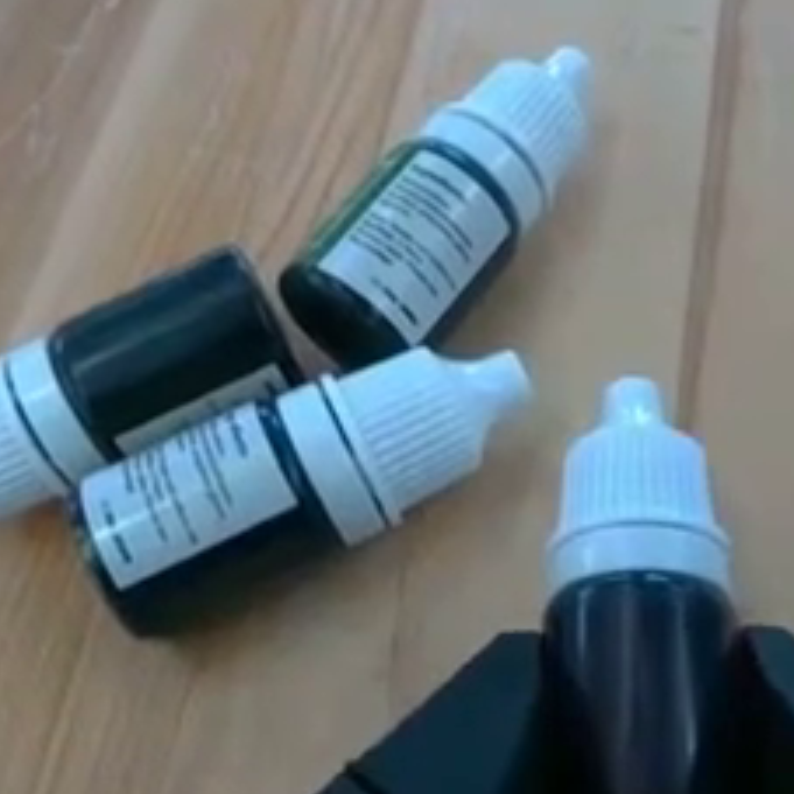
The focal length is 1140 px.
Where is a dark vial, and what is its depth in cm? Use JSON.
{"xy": [638, 627], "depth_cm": 9.7}
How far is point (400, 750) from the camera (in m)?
0.079
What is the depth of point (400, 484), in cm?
11.5
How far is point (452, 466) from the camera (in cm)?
11.8
